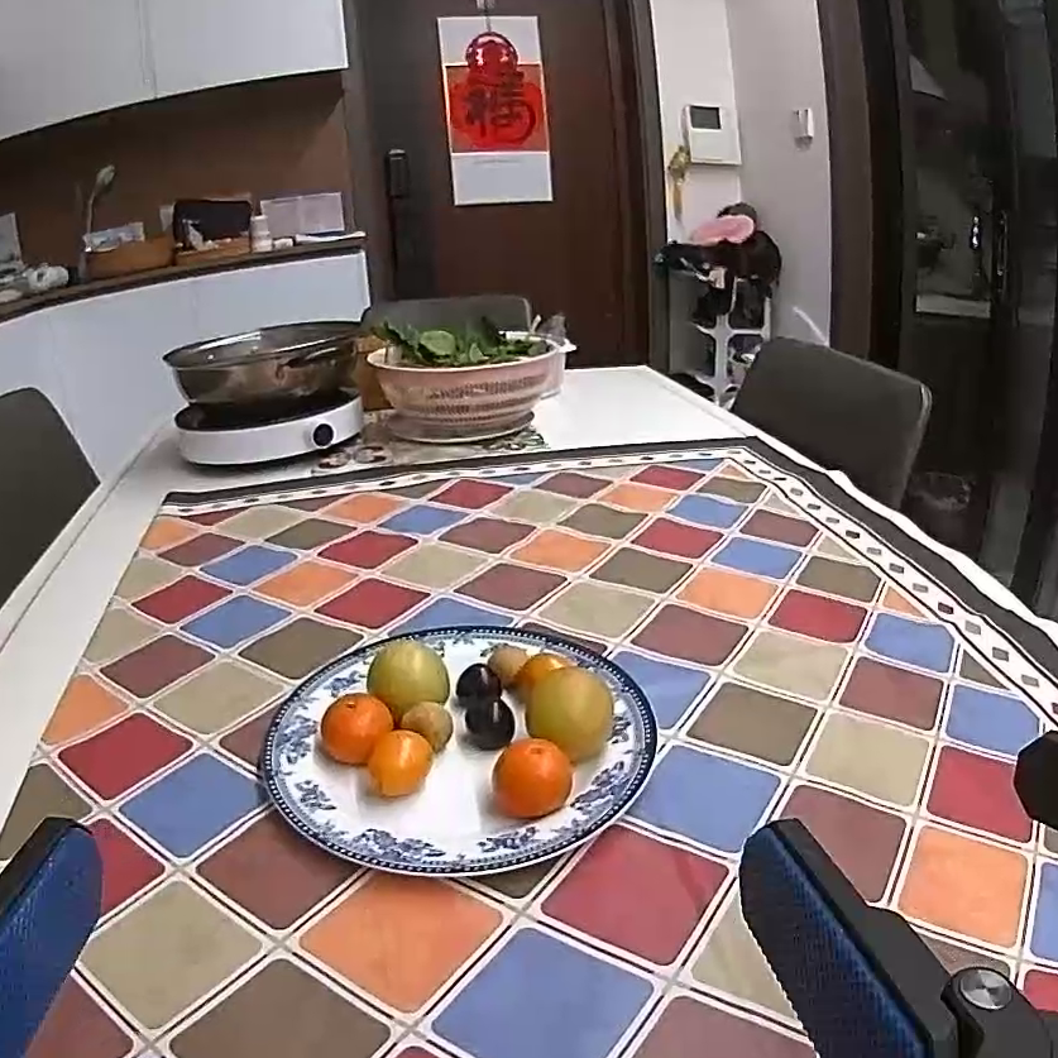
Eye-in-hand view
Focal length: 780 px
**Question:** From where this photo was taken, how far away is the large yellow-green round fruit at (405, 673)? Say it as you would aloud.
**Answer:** four hundred forty millimetres

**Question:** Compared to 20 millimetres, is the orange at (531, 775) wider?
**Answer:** yes

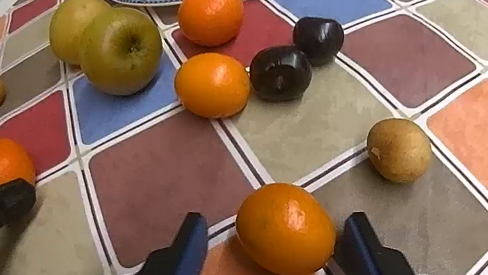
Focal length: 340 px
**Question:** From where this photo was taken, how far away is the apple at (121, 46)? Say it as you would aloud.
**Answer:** one hundred fifty-five millimetres

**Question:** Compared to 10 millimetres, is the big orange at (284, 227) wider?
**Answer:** yes

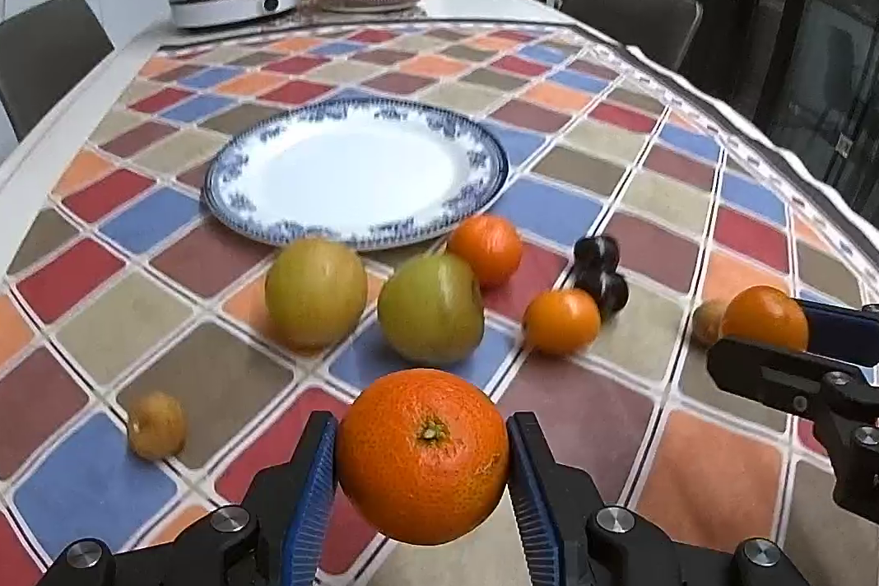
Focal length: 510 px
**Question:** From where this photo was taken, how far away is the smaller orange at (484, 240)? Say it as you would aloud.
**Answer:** two hundred fifty-six millimetres

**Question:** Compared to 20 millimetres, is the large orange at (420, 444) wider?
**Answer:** yes

